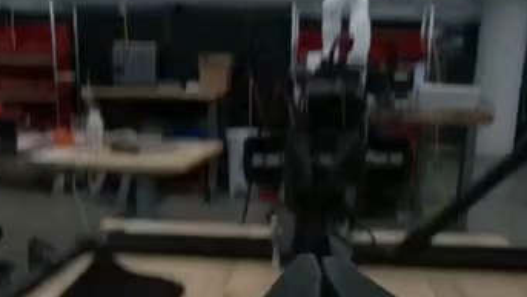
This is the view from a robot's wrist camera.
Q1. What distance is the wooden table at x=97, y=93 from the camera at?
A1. The wooden table at x=97, y=93 sits about 4.719 metres away.

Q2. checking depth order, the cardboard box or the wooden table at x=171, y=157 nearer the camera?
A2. Going with the wooden table.

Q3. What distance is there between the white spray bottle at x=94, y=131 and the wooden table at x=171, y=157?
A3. Estimated: 0.455 metres.

